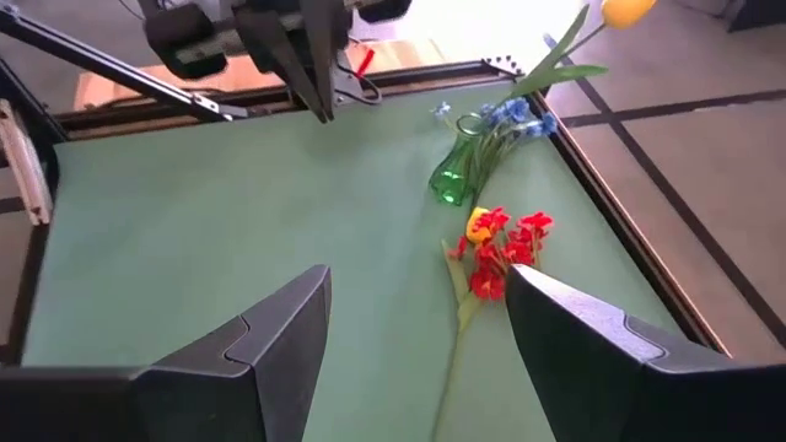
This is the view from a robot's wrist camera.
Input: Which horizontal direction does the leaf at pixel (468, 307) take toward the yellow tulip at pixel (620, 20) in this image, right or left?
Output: right
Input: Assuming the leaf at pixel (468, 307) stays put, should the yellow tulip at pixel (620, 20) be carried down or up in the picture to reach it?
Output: down
